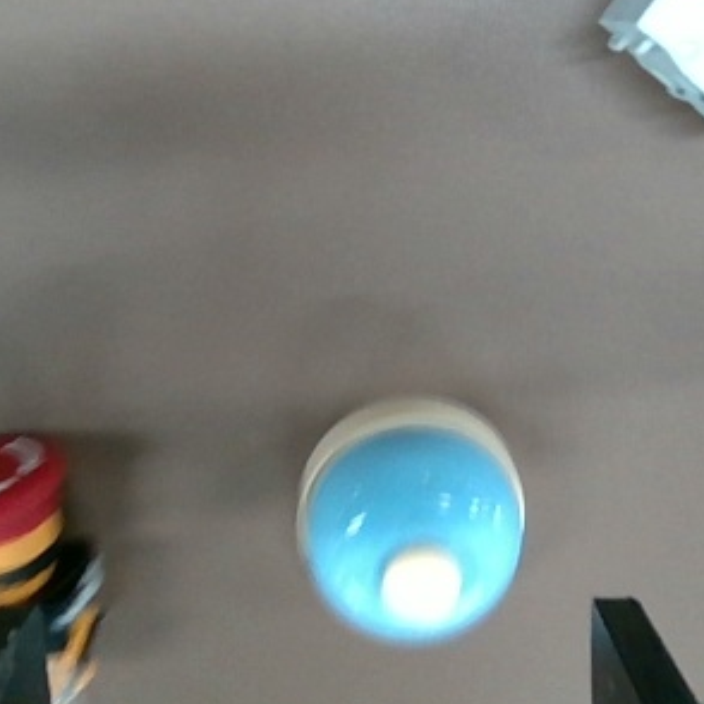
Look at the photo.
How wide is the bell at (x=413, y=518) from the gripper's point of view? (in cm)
5.9 centimetres

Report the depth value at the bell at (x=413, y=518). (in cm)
22.8 centimetres

